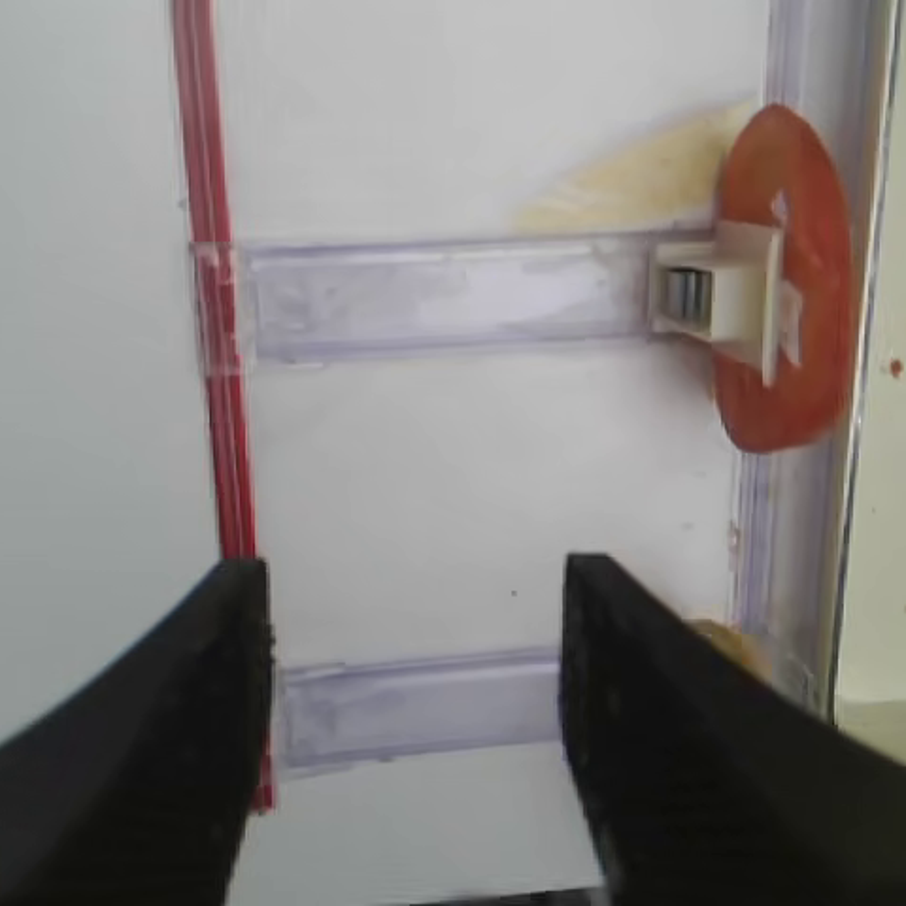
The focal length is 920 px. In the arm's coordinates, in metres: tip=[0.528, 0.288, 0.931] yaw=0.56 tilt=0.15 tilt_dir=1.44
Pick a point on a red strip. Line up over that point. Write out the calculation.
Red strip: at (223, 423)
Going straight down, the gripper lands at: (357, 364)
Error right in the picture ≈ -0.040 m
Error up in the picture ≈ -0.017 m
Picture right, in the arm's axes = (cos(yaw), sin(yaw)) = (cos(0.56), sin(0.56)) = (0.847, 0.531)
Picture up, in the arm's axes = (-sin(yaw), cos(yaw)) = (-0.531, 0.847)
Move = error right * picture right + error up * picture up = -0.040 * (0.847, 0.531) + (-0.017) * (-0.531, 0.847) = (-0.025, -0.036) m
Target = tip + move = (0.528, 0.288) + (-0.025, -0.036) = (0.503, 0.252) m
Length of the move = sqrt((-0.025)^2 + (-0.036)^2) = 0.044 m
Already lined up (within 0.02 m)? 0.044 >= 0.02, so no
